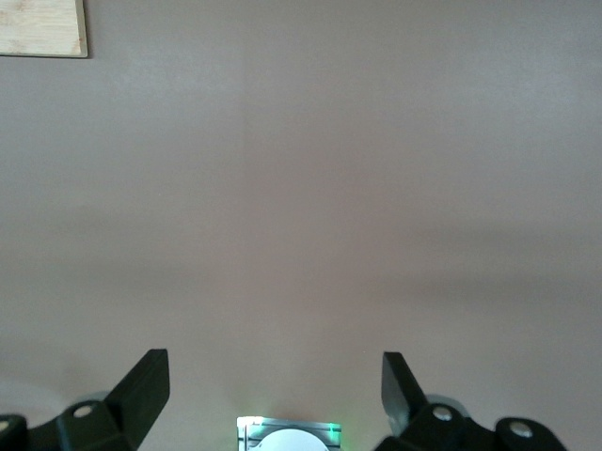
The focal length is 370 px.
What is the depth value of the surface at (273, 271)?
60.9 cm
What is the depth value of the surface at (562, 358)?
61.0 cm
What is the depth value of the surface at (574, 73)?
50.1 cm
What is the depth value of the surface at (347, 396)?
66.1 cm
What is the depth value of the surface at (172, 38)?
52.8 cm
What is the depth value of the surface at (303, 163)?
56.0 cm
